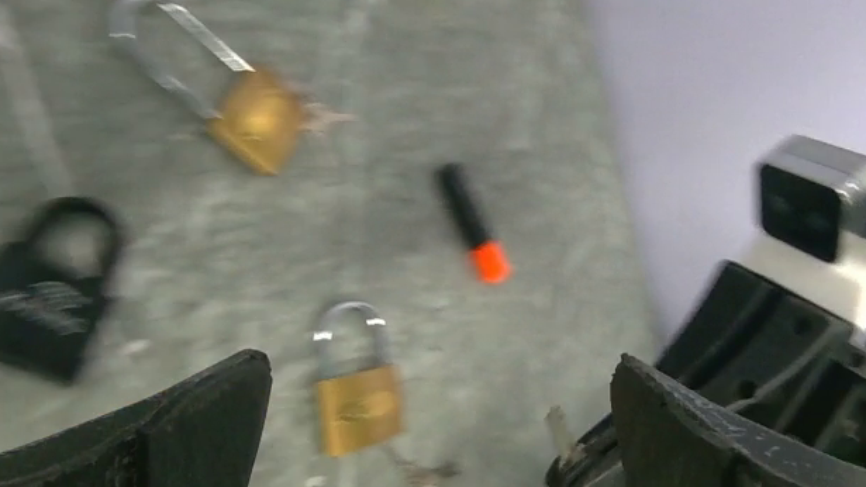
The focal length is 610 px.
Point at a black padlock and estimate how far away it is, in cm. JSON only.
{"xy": [27, 313], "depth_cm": 26.1}
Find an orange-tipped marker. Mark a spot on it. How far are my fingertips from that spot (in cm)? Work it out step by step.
Where the fingertips would meet: pixel (438, 364), depth ~ 14.9 cm
Orange-tipped marker: pixel (487, 254), depth ~ 51.7 cm
Forward = object depth - fingertip depth = 51.7 - 14.9 = 36.8 cm
Right of the fingertips ~ 2.7 cm
Down from the fingertips ~ -5.0 cm
Distance = sqrt(forward**2 + right**2 + down**2) = sqrt(36.8**2 + 2.7**2 + (-5.0)**2) = 37.2 cm
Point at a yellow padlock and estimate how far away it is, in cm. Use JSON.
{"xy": [255, 123], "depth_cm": 36.2}
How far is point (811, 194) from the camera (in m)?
0.238
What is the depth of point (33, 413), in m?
0.282
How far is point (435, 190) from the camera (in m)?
0.496
